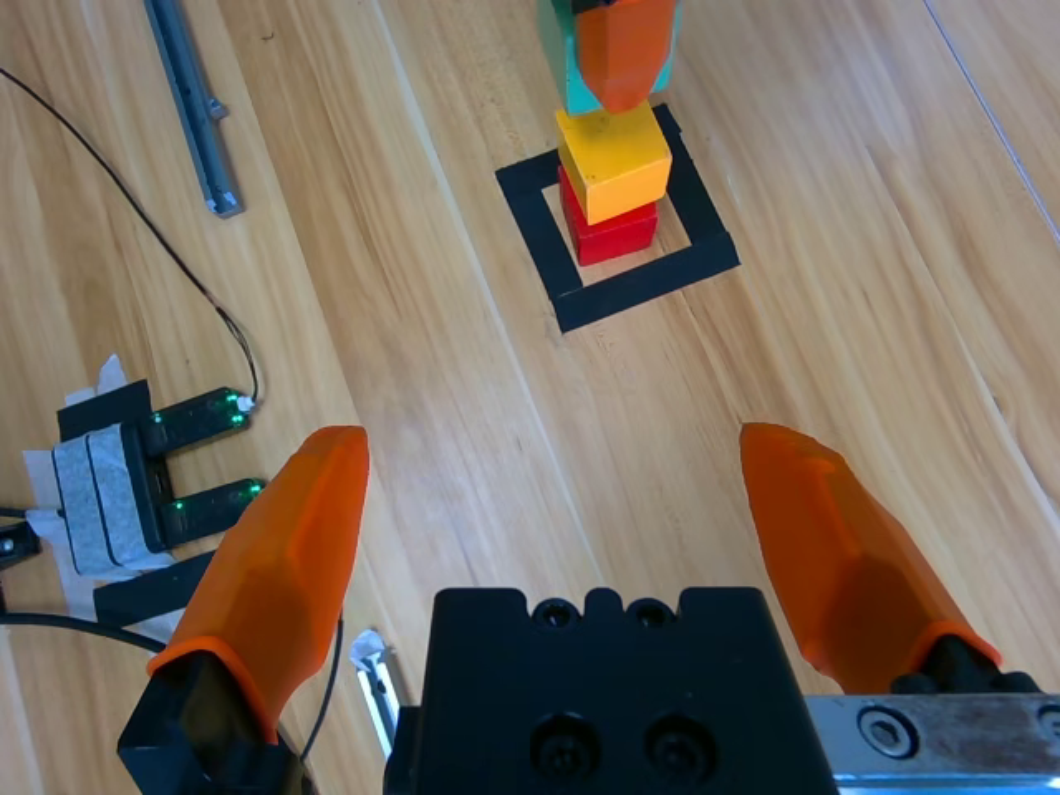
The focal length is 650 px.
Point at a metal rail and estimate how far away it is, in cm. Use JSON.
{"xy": [184, 98], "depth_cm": 37.2}
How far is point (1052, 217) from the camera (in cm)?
33.5
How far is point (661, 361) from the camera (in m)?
0.343
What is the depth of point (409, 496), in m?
0.345
